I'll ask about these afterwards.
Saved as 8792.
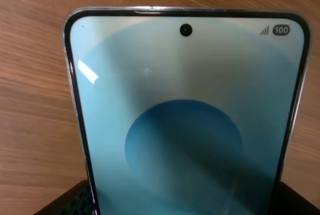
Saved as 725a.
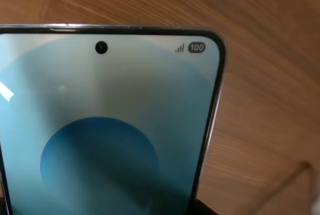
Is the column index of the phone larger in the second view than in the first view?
no
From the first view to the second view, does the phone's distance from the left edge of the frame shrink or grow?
shrink
